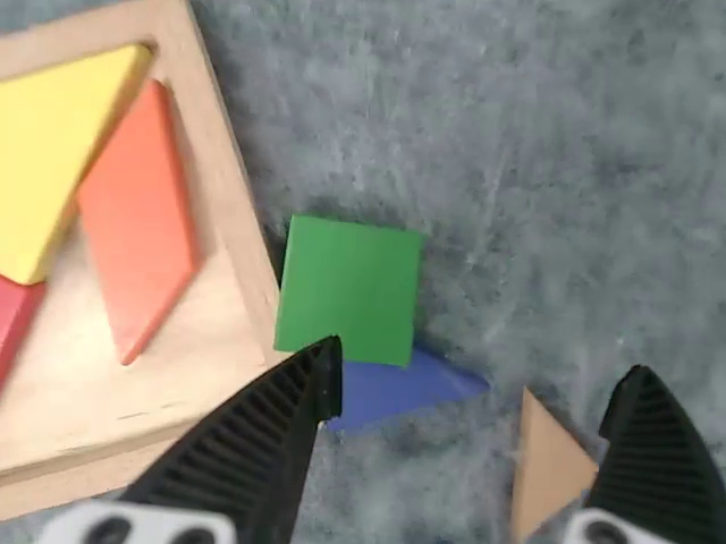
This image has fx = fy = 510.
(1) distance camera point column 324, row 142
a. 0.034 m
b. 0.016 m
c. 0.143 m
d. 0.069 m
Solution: c.
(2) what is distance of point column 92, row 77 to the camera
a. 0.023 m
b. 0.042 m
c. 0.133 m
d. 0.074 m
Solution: c.
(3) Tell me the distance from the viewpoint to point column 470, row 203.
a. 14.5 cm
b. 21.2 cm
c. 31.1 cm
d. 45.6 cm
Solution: a.
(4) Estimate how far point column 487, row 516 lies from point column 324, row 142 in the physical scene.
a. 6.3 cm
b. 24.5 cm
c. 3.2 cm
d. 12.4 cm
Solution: d.
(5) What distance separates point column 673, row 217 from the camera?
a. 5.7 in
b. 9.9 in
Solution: a.
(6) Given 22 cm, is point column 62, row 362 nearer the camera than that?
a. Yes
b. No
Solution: a.
